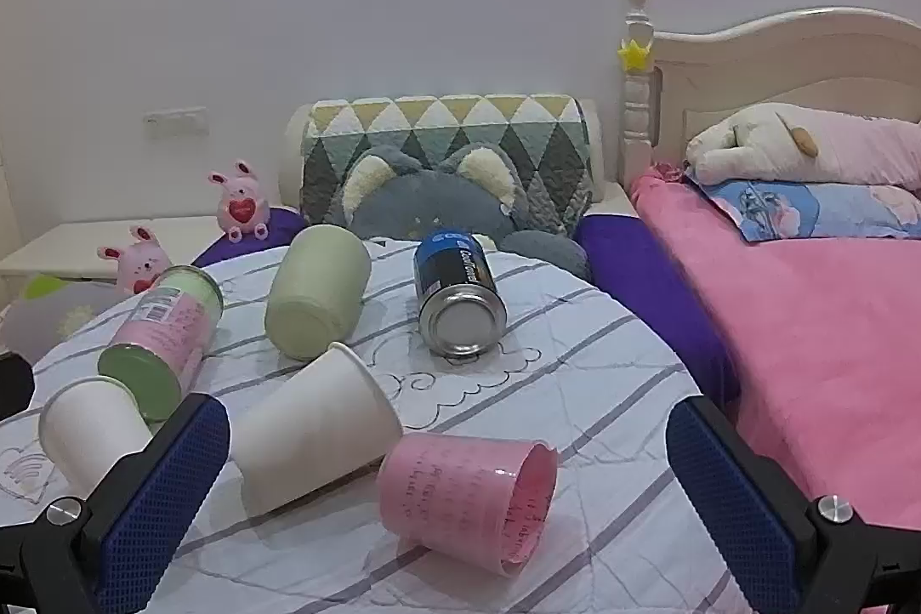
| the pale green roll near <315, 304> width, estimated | 7 cm |
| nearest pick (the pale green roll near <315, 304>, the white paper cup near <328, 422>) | The white paper cup |
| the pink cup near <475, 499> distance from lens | 20 cm |
